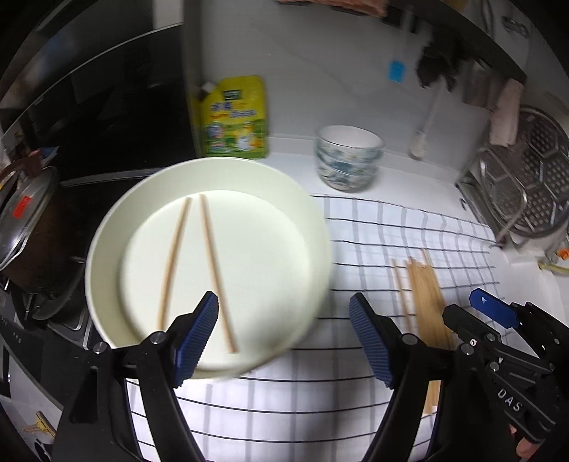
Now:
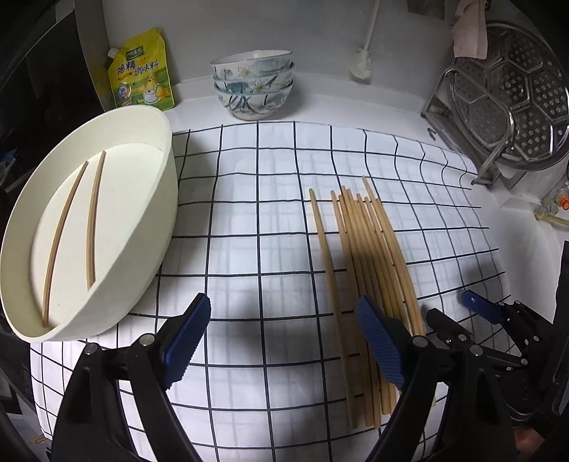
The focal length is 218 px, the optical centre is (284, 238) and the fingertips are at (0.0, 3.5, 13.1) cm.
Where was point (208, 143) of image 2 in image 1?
[318, 210]
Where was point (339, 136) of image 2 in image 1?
[408, 216]
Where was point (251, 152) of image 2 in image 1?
[351, 224]
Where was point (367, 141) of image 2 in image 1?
[425, 220]
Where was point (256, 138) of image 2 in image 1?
[354, 212]
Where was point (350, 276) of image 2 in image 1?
[417, 318]
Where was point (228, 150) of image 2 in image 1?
[334, 219]
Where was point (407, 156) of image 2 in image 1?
[448, 231]
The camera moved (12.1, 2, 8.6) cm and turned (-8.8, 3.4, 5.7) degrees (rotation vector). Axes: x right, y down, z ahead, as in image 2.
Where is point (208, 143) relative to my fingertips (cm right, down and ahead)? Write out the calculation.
In image 1: (318, 210)
Lens distortion: too large to triangulate
Depth ~ 24.8 cm
Right of the camera ~ -9.7 cm
Down from the camera ~ -12.1 cm
From the fingertips = (right, down, depth) - fingertips = (-9.7, -12.1, 24.8) - (0.0, 3.5, 13.1) = (-9.7, -15.6, 11.7) cm
Between the fingers? no
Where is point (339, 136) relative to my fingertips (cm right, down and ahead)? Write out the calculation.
In image 1: (408, 216)
Lens distortion: too large to triangulate
Depth ~ 25.3 cm
Right of the camera ~ 7.1 cm
Down from the camera ~ -13.2 cm
From the fingertips = (right, down, depth) - fingertips = (7.1, -13.2, 25.3) - (0.0, 3.5, 13.1) = (7.1, -16.7, 12.2) cm
Between the fingers? no
